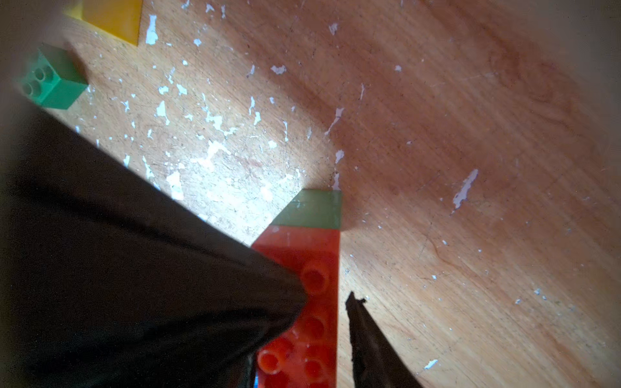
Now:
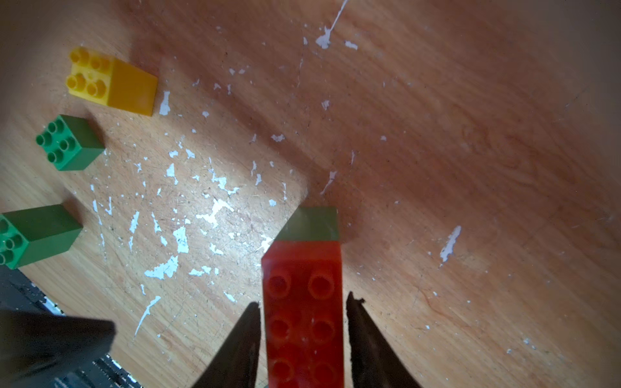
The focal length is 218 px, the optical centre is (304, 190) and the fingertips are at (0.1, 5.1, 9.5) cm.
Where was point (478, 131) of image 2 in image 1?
[507, 58]
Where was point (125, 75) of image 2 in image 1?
out of view
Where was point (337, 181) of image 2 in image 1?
[344, 119]
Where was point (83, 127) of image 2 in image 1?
[61, 58]
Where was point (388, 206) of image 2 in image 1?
[399, 147]
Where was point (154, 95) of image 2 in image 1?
[139, 20]
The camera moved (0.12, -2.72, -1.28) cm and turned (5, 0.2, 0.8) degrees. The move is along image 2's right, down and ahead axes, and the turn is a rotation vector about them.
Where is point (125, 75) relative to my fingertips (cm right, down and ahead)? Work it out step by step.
In image 1: out of view, so can't triangulate
Depth ≈ 15.7 cm
Right of the camera ≈ -12.9 cm
Down from the camera ≈ -7.7 cm
Offset = (right, down, depth) − fingertips = (-12.9, -7.7, 15.7) − (0.1, 5.1, 9.5) = (-13.0, -12.8, 6.2) cm
Between the fingers? no
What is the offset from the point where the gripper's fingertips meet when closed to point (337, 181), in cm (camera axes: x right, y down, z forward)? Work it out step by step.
In image 1: (344, 119)
Lens distortion: small, but non-square pixels can throw off triangulation
Depth ≈ 17.1 cm
Right of the camera = (x − centre x) × depth / focal length = (337 − 304) × 17.1 / 218 = 2.6 cm
Down from the camera = (y − centre y) × depth / focal length = (181 − 190) × 17.1 / 218 = -0.7 cm
Offset = (right, down, depth) − fingertips = (2.6, -0.7, 17.1) − (0.1, 5.1, 9.5) = (2.5, -5.8, 7.6) cm
Between the fingers? no
